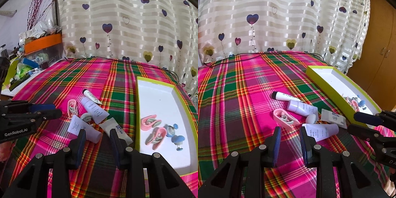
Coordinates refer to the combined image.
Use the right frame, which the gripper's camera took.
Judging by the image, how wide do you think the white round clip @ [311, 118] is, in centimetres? 1.8 cm
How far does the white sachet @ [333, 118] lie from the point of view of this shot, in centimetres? 19.3 cm
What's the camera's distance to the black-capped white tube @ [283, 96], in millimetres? 202 mm
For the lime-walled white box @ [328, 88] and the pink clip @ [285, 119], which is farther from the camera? the lime-walled white box
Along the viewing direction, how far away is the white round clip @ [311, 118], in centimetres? 16.5 cm
